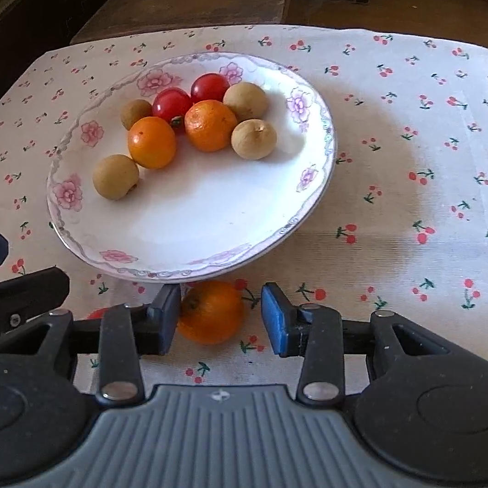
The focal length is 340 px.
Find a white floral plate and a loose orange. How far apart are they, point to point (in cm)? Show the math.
White floral plate: pixel (217, 222), depth ≈ 20.2 cm
Loose orange: pixel (211, 311), depth ≈ 13.7 cm
Difference in the image plane ≈ 3.5 cm
Depth difference = 20.2 - 13.7 = 6.5 cm
Straight-line distance = sqrt(difference in the image plane^2 + depth difference^2) = sqrt(3.5^2 + 6.5^2) = 7.4 cm
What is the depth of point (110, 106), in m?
0.251
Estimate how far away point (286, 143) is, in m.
0.219
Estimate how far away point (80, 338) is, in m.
0.082
